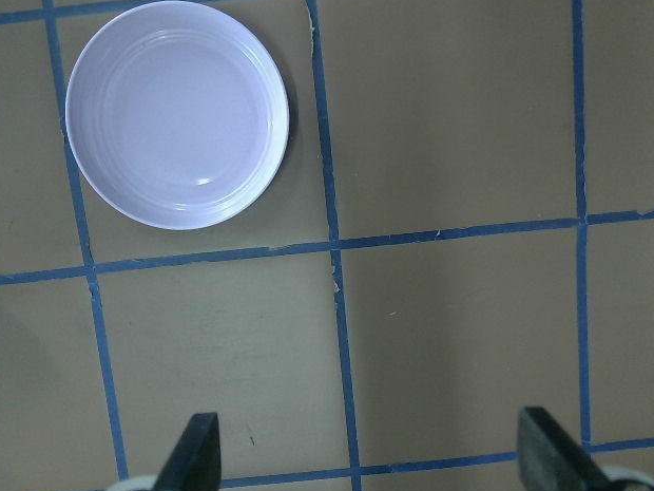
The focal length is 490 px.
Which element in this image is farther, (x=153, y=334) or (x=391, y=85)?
(x=153, y=334)

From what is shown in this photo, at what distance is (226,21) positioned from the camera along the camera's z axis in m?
0.437

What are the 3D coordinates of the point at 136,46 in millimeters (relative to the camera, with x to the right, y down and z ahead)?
(-175, -182, 449)

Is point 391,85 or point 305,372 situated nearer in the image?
point 391,85

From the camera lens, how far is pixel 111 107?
45.7 cm

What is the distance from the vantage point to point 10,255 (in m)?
0.482

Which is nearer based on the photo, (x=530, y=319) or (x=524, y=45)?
(x=524, y=45)

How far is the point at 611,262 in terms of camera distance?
1.586 ft

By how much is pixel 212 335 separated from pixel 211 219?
12.1 centimetres

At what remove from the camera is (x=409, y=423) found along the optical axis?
50.6 centimetres

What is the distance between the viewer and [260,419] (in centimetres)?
50.5

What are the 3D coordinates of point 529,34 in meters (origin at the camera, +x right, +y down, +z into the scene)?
(0.188, -0.197, 0.455)

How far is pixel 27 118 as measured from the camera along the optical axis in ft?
1.530

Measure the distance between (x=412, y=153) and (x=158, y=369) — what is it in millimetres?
333

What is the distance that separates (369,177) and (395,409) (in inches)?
9.35

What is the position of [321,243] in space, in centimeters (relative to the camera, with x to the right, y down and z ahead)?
(-0.6, -0.2, 48.1)

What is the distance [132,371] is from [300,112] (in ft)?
1.014

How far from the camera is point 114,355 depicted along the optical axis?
0.496 m

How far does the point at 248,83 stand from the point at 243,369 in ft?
0.917

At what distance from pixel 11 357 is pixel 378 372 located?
37.4 cm

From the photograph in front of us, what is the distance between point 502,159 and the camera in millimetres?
470
